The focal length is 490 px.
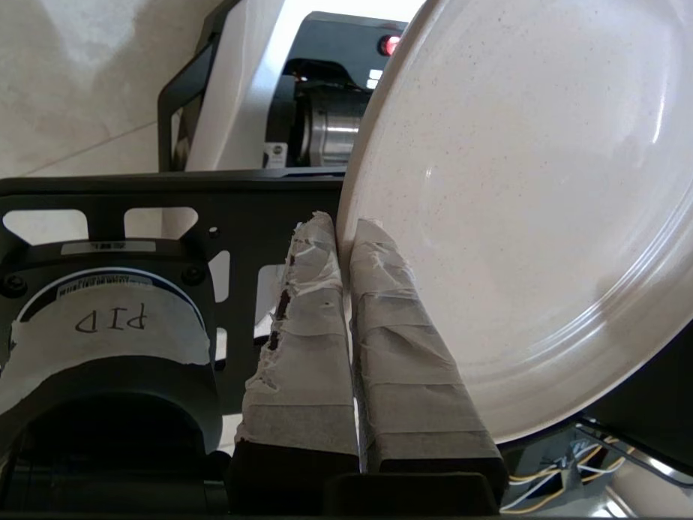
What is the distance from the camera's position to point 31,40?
2.219 feet

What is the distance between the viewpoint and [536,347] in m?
0.215

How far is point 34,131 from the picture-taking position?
73.8 cm

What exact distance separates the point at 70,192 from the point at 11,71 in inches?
26.37

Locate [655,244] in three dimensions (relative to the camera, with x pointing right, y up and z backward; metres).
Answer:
(0.130, 0.007, -0.219)

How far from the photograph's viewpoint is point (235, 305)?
0.855ft

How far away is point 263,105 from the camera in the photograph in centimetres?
61.5

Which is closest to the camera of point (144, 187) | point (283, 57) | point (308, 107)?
point (144, 187)

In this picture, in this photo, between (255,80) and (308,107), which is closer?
(255,80)

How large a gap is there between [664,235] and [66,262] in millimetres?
260

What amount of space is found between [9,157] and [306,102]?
0.496m

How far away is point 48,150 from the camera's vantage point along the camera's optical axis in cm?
76.0

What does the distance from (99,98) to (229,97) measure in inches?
11.61

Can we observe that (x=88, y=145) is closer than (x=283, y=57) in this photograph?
No

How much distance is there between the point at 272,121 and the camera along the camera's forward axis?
0.651m

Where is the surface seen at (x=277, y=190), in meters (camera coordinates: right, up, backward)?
(-0.034, 0.034, -0.237)

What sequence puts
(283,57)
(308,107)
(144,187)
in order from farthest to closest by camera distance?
(308,107), (283,57), (144,187)

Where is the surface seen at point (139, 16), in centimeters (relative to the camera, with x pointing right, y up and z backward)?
(-31.5, 37.1, -71.3)

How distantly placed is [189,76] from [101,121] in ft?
0.882

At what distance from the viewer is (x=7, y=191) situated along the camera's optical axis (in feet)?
0.624

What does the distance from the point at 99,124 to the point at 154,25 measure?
18.3 centimetres

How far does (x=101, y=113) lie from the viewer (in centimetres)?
76.1

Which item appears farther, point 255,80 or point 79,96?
point 79,96
